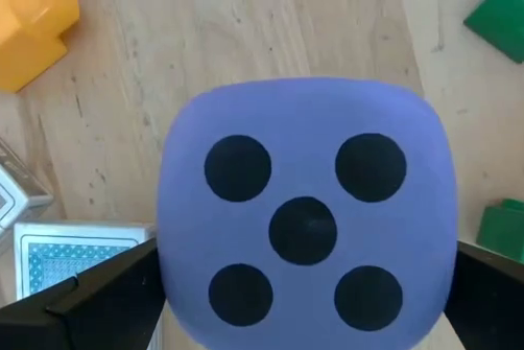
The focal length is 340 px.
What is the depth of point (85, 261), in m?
0.156
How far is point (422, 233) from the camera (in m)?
0.082
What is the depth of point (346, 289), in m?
0.083
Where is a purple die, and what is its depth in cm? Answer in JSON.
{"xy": [308, 207], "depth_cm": 8.3}
